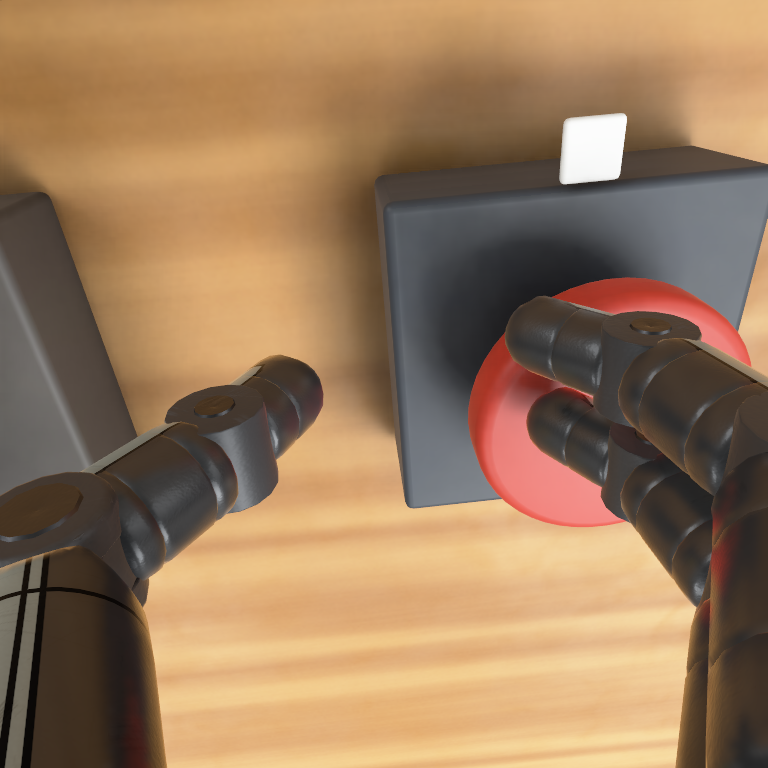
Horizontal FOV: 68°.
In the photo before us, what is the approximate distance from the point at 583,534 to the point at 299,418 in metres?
0.212

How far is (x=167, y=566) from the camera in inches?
10.70

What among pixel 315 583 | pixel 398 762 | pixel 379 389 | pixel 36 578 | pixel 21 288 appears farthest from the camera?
pixel 398 762

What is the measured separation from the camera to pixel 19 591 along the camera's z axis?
0.067 m

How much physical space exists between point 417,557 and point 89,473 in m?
0.215

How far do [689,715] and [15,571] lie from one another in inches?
3.31

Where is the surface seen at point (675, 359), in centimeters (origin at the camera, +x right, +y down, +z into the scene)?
(4.6, -0.4, 8.9)

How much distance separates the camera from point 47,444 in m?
0.186

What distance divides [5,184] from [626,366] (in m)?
0.195

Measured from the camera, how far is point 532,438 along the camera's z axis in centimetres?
12.9

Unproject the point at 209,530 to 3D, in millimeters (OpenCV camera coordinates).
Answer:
(-81, 68, 262)

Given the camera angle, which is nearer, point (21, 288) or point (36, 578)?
point (36, 578)

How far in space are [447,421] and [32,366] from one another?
0.130m

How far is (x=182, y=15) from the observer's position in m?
0.164

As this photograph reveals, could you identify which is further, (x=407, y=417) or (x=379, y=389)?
(x=379, y=389)

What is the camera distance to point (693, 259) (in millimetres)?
165

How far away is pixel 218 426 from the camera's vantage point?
0.100 m

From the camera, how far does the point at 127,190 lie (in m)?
0.186

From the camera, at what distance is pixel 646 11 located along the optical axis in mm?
171

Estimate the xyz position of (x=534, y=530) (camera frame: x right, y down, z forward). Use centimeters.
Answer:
(7.4, 7.2, 27.8)

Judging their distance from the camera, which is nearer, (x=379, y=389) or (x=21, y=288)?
(x=21, y=288)

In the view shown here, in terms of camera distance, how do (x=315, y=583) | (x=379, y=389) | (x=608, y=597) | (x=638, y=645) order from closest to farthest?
(x=379, y=389)
(x=315, y=583)
(x=608, y=597)
(x=638, y=645)

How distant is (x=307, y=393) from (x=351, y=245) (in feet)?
0.312
